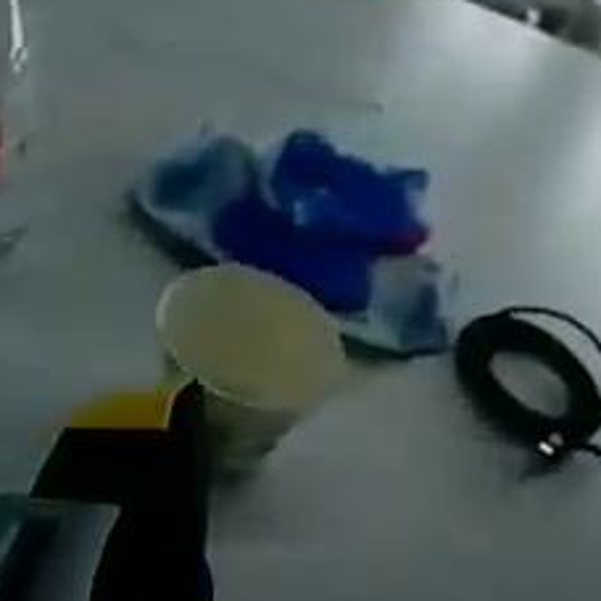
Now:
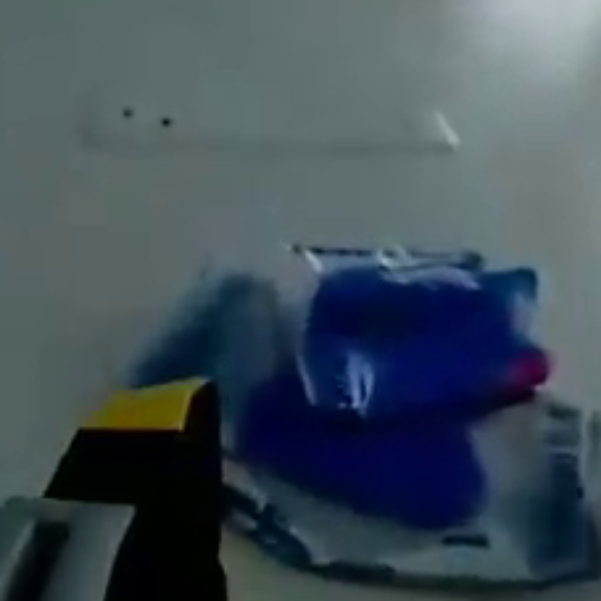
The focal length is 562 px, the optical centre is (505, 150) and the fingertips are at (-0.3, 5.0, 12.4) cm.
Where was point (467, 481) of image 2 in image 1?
[361, 285]
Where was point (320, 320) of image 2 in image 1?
[284, 163]
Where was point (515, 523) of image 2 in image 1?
[390, 318]
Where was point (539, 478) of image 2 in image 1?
[411, 297]
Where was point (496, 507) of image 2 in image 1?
[378, 306]
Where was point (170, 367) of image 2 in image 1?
[163, 190]
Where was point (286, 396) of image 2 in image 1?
[248, 209]
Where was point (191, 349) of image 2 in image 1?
[181, 179]
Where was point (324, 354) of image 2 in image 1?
[283, 185]
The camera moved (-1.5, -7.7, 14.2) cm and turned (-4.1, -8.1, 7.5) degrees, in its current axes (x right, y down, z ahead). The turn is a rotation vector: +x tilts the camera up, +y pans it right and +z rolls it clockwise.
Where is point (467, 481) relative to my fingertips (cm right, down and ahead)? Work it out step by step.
Same point in image 1: (361, 285)
Lens distortion: too large to triangulate
Estimated depth ≈ 21.9 cm
Right of the camera ≈ -1.7 cm
Down from the camera ≈ 14.7 cm
Offset = (right, down, depth) − fingertips = (-1.7, 14.7, 21.9) − (-0.3, 5.0, 12.4) = (-1.4, 9.7, 9.5) cm
Between the fingers? no
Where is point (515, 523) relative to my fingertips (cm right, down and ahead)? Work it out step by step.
Same point in image 1: (390, 318)
Lens distortion: too large to triangulate
Estimated depth ≈ 20.7 cm
Right of the camera ≈ 0.4 cm
Down from the camera ≈ 16.3 cm
Offset = (right, down, depth) − fingertips = (0.4, 16.3, 20.7) − (-0.3, 5.0, 12.4) = (0.7, 11.3, 8.3) cm
Between the fingers? no
